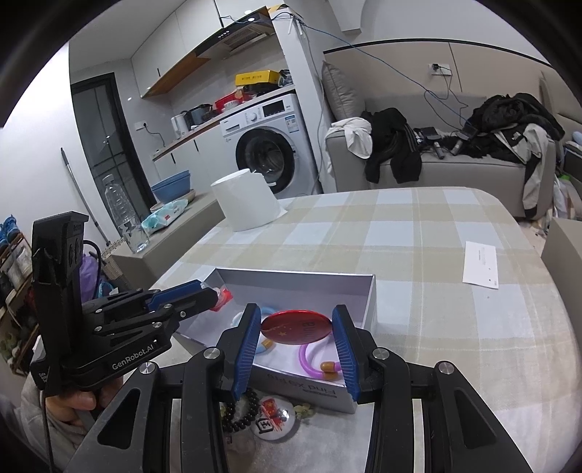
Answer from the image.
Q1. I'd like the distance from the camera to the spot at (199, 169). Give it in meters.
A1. 1.74

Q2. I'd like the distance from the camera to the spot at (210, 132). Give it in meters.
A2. 1.49

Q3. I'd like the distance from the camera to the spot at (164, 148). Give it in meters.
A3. 1.76

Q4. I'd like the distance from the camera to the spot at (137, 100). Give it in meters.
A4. 1.52

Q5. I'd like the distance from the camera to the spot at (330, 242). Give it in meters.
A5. 0.35

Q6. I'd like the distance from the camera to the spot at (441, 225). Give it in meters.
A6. 0.30

